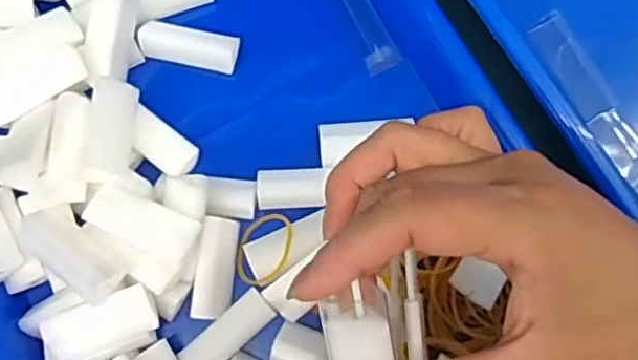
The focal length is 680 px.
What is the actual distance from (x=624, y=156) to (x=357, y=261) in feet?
0.636

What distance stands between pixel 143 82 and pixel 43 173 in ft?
0.221

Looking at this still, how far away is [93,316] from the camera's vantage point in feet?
0.933

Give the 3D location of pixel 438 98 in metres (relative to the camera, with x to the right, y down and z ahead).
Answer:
(0.057, -0.039, 0.323)

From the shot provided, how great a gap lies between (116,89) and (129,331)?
0.107 m

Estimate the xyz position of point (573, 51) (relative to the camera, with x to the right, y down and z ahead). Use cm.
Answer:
(12.3, -6.2, 32.6)

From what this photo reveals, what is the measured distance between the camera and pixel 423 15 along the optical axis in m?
0.318

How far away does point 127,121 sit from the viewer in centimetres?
30.7

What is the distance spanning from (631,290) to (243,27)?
22.3 centimetres

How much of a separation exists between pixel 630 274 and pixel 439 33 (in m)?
0.157

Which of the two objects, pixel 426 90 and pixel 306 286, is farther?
pixel 426 90

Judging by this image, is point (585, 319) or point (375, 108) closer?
point (585, 319)

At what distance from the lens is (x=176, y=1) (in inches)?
13.25

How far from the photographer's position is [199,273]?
0.302 metres

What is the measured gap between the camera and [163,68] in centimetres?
33.4

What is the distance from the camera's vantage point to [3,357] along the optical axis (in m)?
0.286

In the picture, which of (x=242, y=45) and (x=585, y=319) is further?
(x=242, y=45)

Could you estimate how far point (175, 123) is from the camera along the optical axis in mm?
328

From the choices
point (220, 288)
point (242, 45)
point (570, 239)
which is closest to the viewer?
point (570, 239)

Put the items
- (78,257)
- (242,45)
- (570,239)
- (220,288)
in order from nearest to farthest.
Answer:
(570,239) < (78,257) < (220,288) < (242,45)

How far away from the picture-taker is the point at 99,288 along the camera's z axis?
0.269 meters

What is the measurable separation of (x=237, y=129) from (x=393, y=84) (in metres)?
0.080

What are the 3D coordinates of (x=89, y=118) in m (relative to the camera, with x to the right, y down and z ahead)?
(-0.100, -0.027, 0.294)
